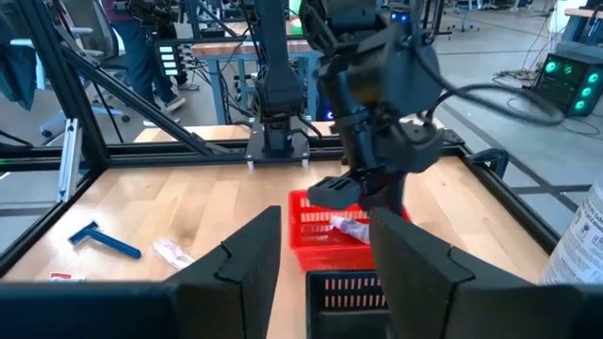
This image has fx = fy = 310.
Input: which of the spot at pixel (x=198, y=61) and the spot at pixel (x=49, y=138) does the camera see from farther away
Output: the spot at pixel (x=49, y=138)
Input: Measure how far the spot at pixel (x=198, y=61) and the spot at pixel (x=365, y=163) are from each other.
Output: about 172.9 cm
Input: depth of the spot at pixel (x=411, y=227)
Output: about 8.6 cm
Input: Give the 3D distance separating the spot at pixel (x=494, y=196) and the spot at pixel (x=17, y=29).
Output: about 314.6 cm
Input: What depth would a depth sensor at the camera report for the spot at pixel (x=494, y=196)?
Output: about 50.8 cm
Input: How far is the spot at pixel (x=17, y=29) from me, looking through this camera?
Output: about 223.4 cm
